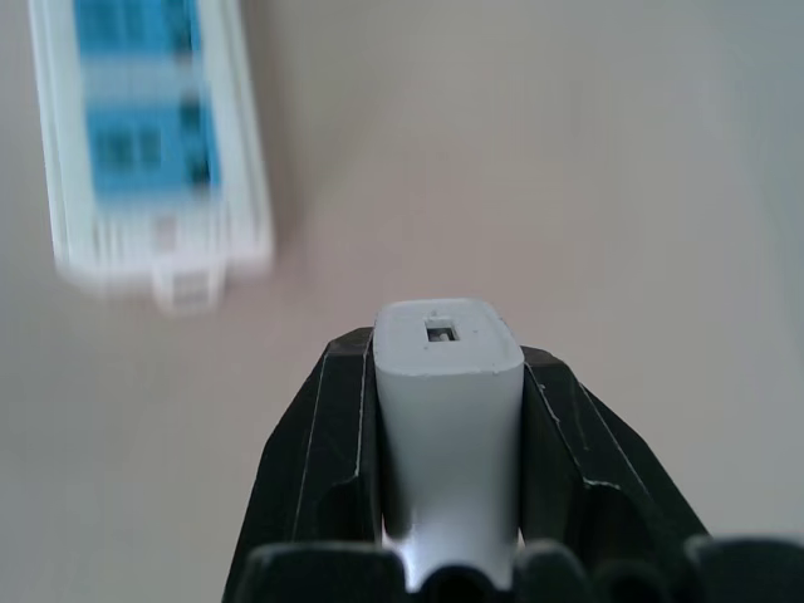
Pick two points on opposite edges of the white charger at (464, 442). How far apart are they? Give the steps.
Actual span ≈ 2.0 cm
Endpoints: (385, 444), (519, 442)
Apparent span = √((519 − 385)² + (444 − 442)²) = 134 px
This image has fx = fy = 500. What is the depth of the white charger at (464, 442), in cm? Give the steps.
Depth = focal length × actual span / apparent span = 500 × 2.0 / 134 = 7.5 cm
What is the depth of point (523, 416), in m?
0.076
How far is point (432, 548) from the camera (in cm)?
7.6
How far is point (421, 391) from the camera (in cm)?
7.1
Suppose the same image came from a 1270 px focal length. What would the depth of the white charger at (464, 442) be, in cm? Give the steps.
Depth = focal length × actual span / apparent span = 1270 × 2.0 / 134 = 19.0 cm
